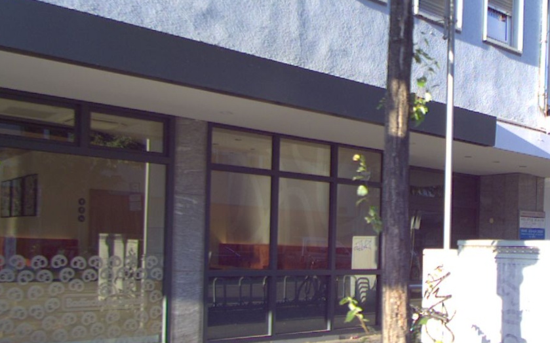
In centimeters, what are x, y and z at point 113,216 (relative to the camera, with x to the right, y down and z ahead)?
(-295, 83, 1252)

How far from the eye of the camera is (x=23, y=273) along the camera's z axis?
23.1 ft

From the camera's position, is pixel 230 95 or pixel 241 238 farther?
pixel 241 238

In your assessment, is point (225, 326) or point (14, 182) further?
point (14, 182)

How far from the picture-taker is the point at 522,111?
39.6 feet

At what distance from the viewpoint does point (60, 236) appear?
38.7ft

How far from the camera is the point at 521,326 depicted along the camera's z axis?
192 inches

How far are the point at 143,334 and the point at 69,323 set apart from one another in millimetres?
823

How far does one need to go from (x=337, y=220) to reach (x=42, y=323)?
17.1 feet

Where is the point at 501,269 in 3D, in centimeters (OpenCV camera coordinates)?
(184, 75, 507)

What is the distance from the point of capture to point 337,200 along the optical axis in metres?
11.0

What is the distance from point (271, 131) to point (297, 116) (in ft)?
3.87

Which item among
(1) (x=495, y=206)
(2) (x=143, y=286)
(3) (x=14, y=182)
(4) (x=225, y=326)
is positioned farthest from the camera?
(3) (x=14, y=182)

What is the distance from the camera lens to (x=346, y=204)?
10.8 metres

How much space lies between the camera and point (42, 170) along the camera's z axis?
39.1 ft

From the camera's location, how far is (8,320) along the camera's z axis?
273 inches

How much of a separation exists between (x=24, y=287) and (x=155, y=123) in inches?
100

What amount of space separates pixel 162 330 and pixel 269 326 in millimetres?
1469

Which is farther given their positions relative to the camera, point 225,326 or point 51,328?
point 225,326

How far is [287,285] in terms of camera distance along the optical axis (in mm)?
8890

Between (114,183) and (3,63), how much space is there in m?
6.52

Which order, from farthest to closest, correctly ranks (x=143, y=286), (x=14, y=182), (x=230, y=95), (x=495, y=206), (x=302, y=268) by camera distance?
(x=14, y=182), (x=495, y=206), (x=302, y=268), (x=143, y=286), (x=230, y=95)

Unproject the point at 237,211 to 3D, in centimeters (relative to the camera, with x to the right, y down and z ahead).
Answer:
(-75, 81, 1359)
